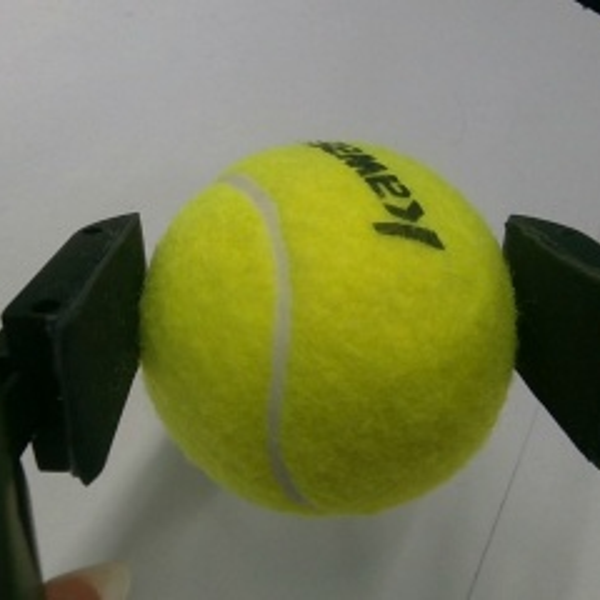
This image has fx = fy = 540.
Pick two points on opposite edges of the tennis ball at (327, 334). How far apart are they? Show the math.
Actual span ~ 5.2 cm
Opposite edges: (327, 143), (327, 513)
Apparent span = 513 - 143 = 370 px
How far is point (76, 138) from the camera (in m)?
0.189
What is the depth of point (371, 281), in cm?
6.5
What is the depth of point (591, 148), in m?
0.248
